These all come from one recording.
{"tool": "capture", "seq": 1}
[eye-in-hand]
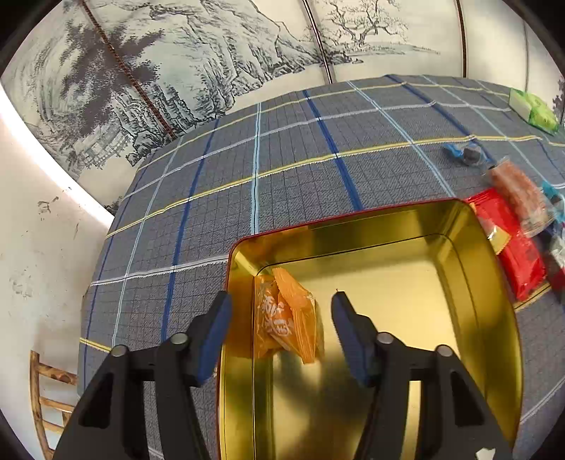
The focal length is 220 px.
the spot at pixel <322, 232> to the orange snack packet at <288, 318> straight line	6.3 cm
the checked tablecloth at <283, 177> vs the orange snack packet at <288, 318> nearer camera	the orange snack packet
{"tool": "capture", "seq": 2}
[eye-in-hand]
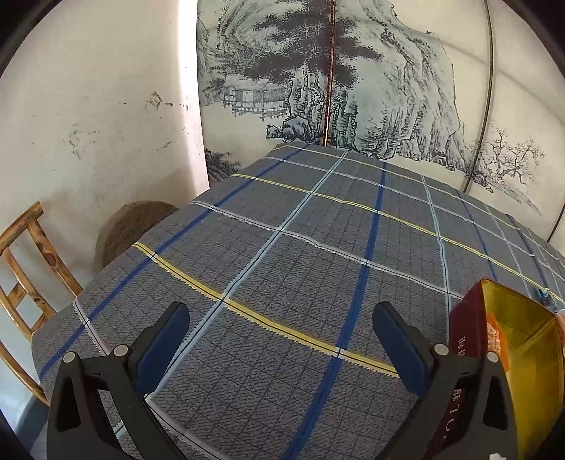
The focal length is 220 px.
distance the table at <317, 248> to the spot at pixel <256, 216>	9.3 cm
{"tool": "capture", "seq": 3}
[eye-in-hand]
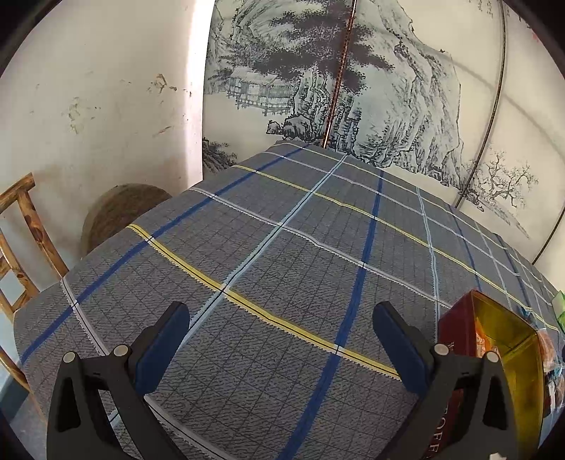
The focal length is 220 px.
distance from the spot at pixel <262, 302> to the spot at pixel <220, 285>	3.9 cm
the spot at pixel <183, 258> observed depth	19.4 cm
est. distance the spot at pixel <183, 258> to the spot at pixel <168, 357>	13.2 cm
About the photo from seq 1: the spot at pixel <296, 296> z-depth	13.6 cm
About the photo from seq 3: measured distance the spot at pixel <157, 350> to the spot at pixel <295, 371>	10.0 cm
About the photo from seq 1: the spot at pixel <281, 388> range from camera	13.3 cm
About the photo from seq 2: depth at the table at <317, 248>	23.4 cm
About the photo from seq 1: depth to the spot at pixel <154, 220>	29.9 cm
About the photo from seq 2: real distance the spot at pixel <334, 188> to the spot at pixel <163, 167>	72.5 cm
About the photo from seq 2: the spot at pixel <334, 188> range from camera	34.8 cm
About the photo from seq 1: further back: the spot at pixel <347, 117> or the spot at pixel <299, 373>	the spot at pixel <347, 117>
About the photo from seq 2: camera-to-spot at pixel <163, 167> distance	75.4 cm
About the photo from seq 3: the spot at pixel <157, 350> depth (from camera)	6.8 cm
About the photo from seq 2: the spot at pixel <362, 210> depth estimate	29.8 cm
